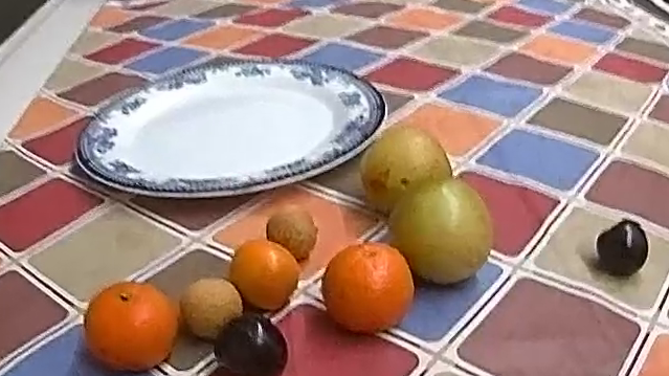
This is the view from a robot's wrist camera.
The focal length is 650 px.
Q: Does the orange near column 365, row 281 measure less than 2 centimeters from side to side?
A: nope
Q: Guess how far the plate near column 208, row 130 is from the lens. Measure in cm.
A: 46.2
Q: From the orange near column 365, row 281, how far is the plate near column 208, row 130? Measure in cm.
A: 23.5
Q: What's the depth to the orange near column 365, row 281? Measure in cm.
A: 26.8
